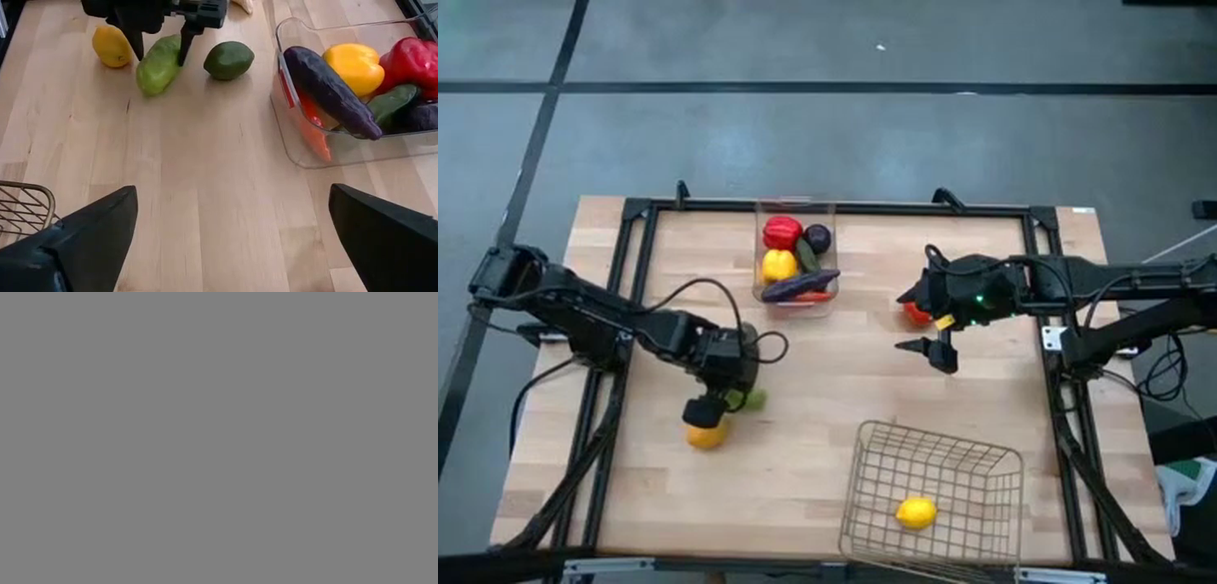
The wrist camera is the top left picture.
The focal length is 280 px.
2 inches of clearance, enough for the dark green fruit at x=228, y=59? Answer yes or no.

No

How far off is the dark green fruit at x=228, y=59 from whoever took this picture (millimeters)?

396 millimeters

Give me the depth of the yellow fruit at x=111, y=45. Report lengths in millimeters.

421 millimeters

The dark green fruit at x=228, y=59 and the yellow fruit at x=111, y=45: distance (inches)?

7.1 inches

